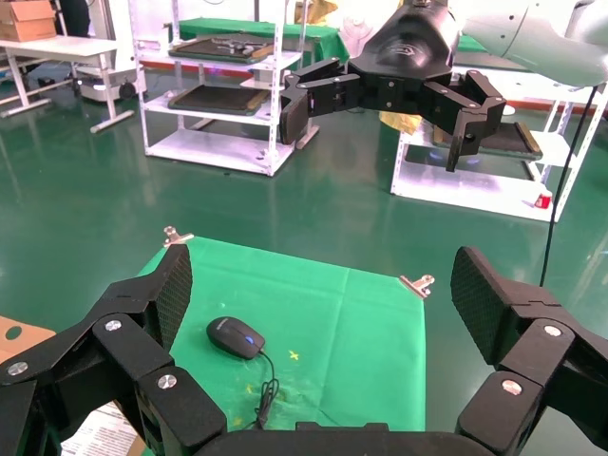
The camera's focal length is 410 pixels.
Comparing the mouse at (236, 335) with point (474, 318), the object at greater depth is the mouse at (236, 335).
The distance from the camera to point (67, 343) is 9.9 cm.
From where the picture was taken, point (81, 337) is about 10.1 cm away.
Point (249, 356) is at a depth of 72.0 cm.
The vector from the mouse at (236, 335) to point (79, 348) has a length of 65.0 cm.
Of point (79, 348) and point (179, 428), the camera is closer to point (179, 428).
